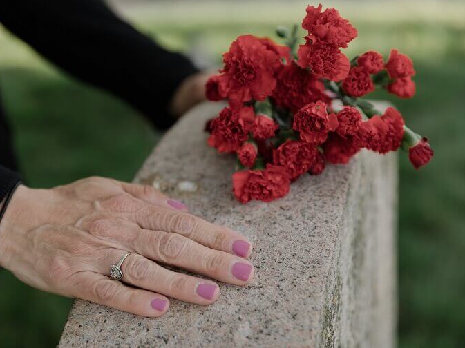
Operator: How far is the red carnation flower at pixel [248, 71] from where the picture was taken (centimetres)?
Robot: around 61.1 cm
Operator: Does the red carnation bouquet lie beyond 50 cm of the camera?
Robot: yes
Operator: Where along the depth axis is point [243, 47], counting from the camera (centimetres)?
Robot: around 61.1 cm
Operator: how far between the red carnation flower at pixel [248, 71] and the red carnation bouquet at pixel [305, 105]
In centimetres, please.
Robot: around 4.8 cm
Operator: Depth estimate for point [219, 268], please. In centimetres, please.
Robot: around 58.7 cm
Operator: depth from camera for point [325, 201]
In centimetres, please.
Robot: around 64.0 cm
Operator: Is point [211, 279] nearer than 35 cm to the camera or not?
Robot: no
